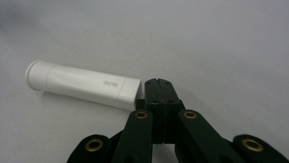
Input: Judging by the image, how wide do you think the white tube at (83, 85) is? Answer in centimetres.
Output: 2.3 centimetres
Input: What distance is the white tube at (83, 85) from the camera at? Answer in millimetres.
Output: 109 millimetres
